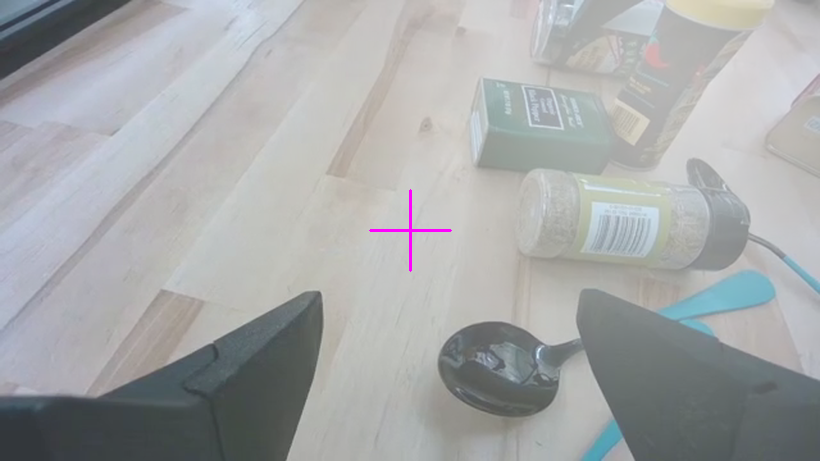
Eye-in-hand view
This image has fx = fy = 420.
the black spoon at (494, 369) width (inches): 1.5
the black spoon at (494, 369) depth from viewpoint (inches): 6.2
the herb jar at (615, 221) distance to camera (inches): 7.6
